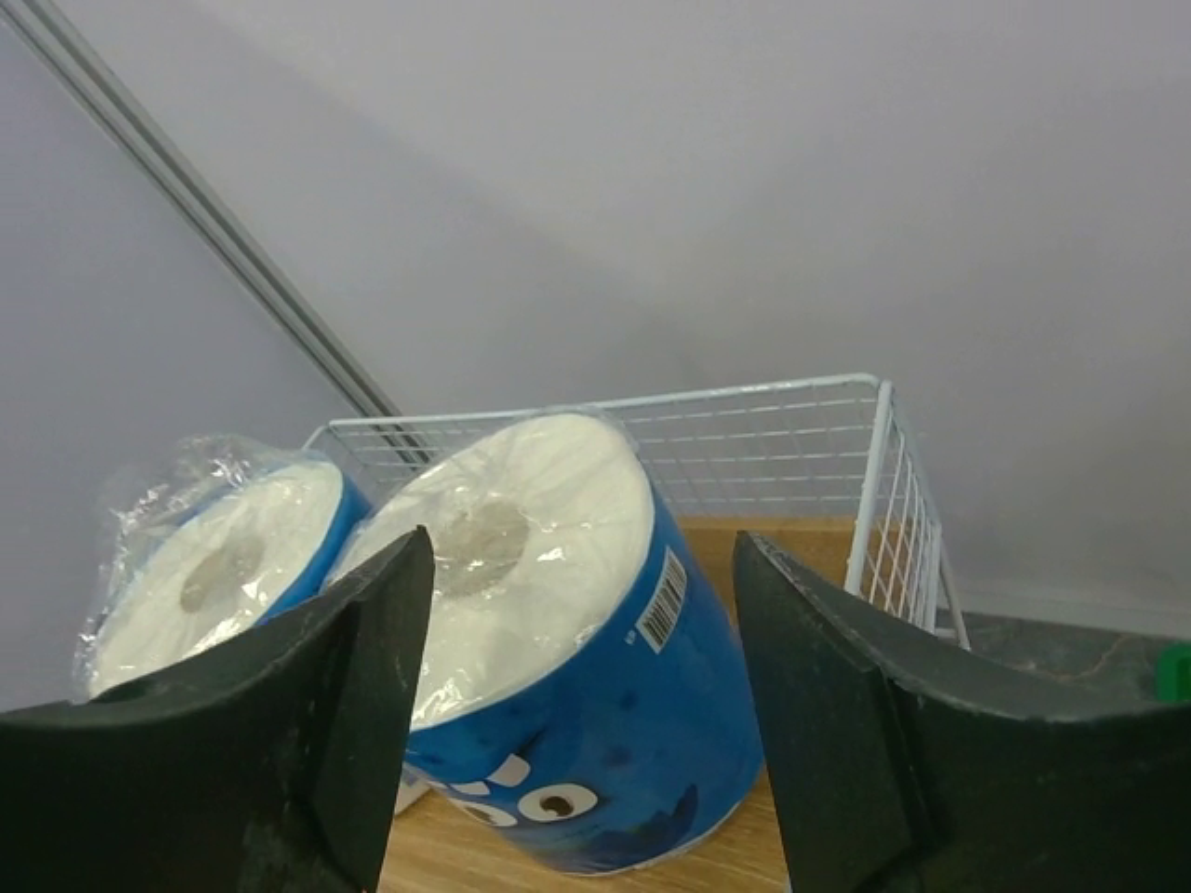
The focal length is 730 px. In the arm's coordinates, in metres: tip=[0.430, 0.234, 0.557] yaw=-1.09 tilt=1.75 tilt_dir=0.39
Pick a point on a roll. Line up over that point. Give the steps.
Roll: at (585, 720)
Going straight down, the gripper lands at: (636, 623)
Offset right in the picture ≈ -0.022 m
Offset up in the picture ≈ -0.008 m
Picture right, in the arm's axes = (cos(yaw), sin(yaw)) = (cos(-1.09), sin(-1.09)) = (0.462, -0.887)
Picture up, in the arm's axes = (-sin(yaw), cos(yaw)) = (0.887, 0.462)
Move = offset right × picture right + offset up × picture up = -0.022 × (0.462, -0.887) + (-0.008) × (0.887, 0.462) = (-0.017, 0.016) m
Target = tip + move = (0.430, 0.234) + (-0.017, 0.016) = (0.413, 0.250) m
Length of the move = √((-0.017)² + 0.016²) = 0.023 m
Lined up already (within 0.02 m)? 0.023 ≥ 0.02, so no
